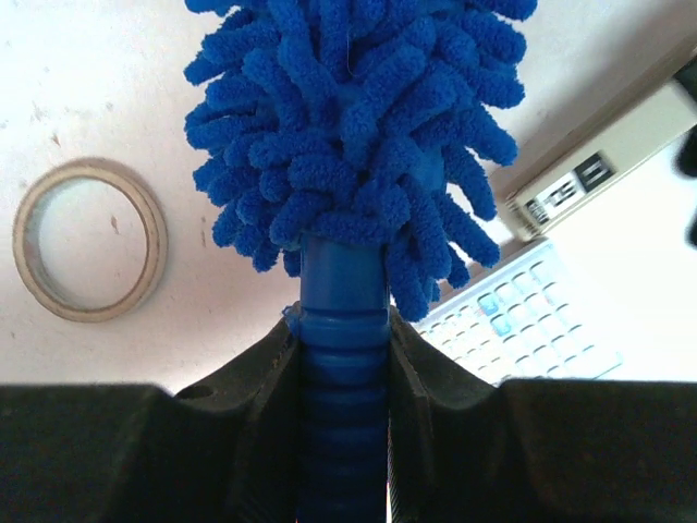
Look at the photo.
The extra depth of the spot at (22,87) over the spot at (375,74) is 16.5 cm.
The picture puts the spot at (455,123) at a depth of 10.1 cm.
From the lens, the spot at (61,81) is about 25.5 cm away.
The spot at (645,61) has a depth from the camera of 22.8 cm.
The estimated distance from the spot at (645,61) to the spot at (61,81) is 33.4 cm.
